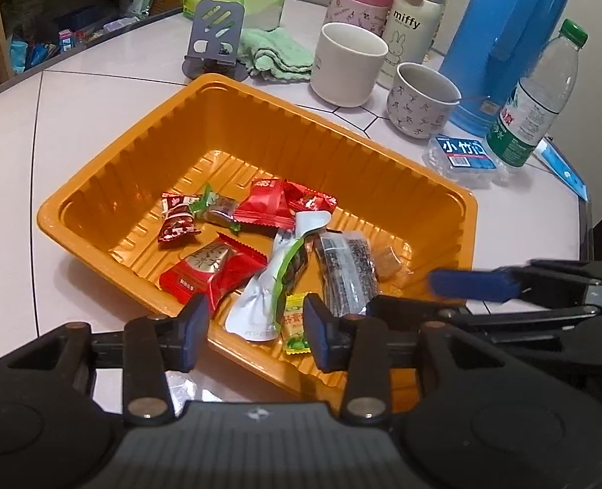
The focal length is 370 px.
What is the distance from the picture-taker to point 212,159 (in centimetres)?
34.2

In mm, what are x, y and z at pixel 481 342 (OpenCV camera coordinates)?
(47, 26, 86)

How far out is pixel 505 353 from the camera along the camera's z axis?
0.260 feet

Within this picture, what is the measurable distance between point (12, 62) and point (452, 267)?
1.05 metres

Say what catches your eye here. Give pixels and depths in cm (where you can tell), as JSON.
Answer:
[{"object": "small yellow-green pack", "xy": [296, 327]}, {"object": "silver-green pack", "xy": [272, 288], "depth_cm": 25.9}, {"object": "small blue-labelled box", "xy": [464, 156], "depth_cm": 39.5}, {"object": "phone stand", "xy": [214, 36], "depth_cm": 37.6}, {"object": "orange tray", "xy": [372, 154], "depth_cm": 30.5}]

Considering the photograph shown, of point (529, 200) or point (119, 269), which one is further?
point (529, 200)

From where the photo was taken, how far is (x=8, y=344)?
0.666 feet

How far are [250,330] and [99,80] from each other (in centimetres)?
36.0

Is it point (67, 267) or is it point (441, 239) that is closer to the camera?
point (67, 267)

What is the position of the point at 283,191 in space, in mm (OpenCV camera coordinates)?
(-14, -42, 297)

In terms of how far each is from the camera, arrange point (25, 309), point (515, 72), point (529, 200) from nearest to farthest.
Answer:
point (25, 309) < point (515, 72) < point (529, 200)

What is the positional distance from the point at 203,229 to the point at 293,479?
0.27 meters

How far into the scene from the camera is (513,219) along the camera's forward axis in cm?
40.7

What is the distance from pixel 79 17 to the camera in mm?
845

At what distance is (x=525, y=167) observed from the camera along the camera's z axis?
0.48 m

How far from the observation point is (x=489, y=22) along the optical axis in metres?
0.37

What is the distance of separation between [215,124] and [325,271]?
17.3 centimetres

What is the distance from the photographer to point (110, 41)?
0.43 m
